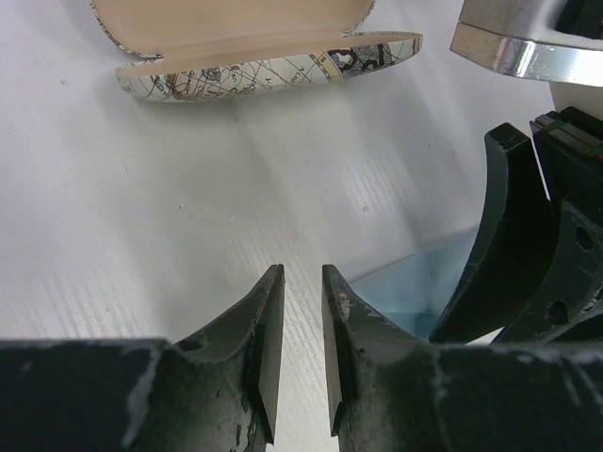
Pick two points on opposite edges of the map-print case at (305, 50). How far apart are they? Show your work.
Actual size: about 14.8 cm
Edge pixels: (125, 50), (417, 50)
Size in the image = 417 - 125 = 292 px
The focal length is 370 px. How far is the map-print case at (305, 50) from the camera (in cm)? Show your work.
Distance from the camera = focal length * actual size / size in the image = 370 * 14.8 / 292 = 18.8 cm
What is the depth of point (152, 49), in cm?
18.5
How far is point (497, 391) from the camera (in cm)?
3.1
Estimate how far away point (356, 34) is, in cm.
23.2
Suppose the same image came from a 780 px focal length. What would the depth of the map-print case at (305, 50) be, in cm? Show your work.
Distance from the camera = focal length * actual size / size in the image = 780 * 14.8 / 292 = 39.5 cm
